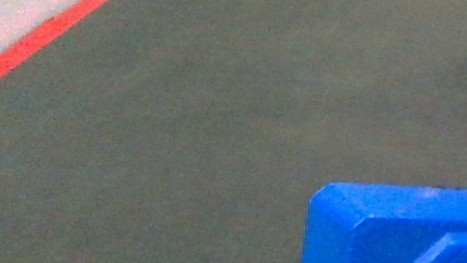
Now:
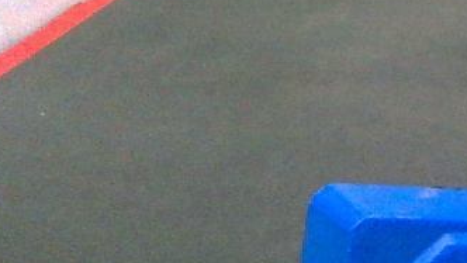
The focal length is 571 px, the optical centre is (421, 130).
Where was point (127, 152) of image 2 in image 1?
[79, 205]
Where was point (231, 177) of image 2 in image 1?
[190, 238]
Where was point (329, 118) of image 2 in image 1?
[305, 160]
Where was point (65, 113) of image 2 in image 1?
[19, 155]
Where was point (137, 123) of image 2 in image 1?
[95, 167]
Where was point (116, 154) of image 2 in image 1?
[67, 207]
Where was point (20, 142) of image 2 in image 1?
out of view
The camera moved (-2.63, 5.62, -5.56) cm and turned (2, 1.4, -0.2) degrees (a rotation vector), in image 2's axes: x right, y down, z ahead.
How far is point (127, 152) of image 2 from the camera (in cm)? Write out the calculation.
Same point in image 1: (79, 205)
Lens distortion: small
With the camera's turn undone = (79, 205) rotated by (-2, -1.4, 0.2) degrees = (58, 225)
Parallax in y = 225 - 152 = 73 px
Pixels from centre = 225 - 130 = 95 px
Depth = (focal length · move down - pixels from centre · move ahead) / parallax = (571 · 5.62 - 95 · (-5.56)) / 73 = (3209.02 - (-528.2)) / 73 = 3737.22 / 73 = 51.2 cm
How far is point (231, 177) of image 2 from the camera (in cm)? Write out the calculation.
Same point in image 1: (190, 238)
Lens distortion: small
With the camera's turn undone = (190, 238) rotated by (-2, -1.4, 0.2) degrees = (171, 259)
Parallax in y = 259 - 177 = 82 px
Pixels from centre = 259 - 130 = 129 px
Depth = (focal length · move down - pixels from centre · move ahead) / parallax = (571 · 5.62 - 129 · (-5.56)) / 82 = (3209.02 - (-717.24)) / 82 = 3926.26 / 82 = 47.9 cm
